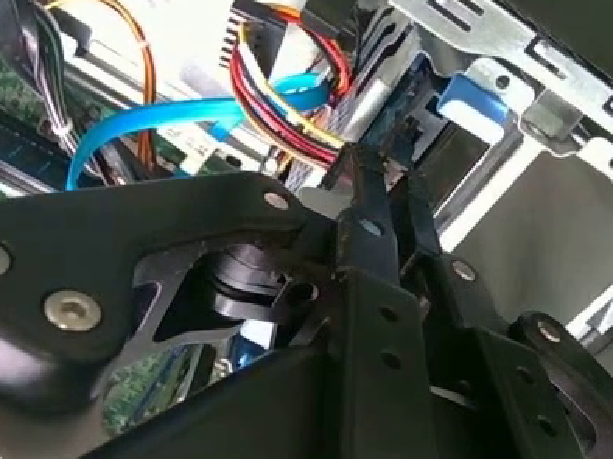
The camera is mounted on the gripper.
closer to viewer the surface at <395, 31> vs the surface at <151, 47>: The surface at <395, 31>.
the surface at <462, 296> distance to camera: 0.117 m.
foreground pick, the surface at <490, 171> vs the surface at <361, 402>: The surface at <361, 402>.
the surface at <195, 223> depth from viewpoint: 0.096 m.
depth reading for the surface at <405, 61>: 0.156 m.
